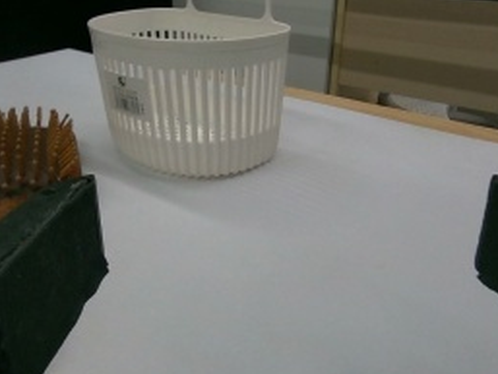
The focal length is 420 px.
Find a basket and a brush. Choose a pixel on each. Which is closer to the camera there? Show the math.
Basket: pixel (190, 99), depth ≈ 27.9 cm
Brush: pixel (0, 171), depth ≈ 25.3 cm
Compare the depths: 25.3 < 27.9
Closer: brush
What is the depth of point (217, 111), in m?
0.286
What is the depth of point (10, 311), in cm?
6.1
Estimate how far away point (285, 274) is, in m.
0.222
